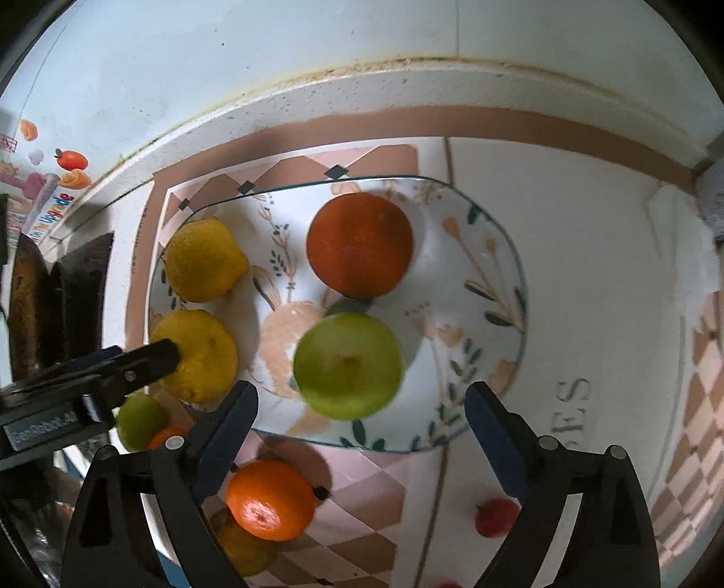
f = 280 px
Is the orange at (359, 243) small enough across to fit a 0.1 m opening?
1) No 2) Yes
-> 2
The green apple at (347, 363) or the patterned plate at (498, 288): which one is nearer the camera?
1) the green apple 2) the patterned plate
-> 1
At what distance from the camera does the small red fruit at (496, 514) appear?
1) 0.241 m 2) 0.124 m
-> 2
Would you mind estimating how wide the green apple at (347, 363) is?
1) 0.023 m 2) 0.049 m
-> 2
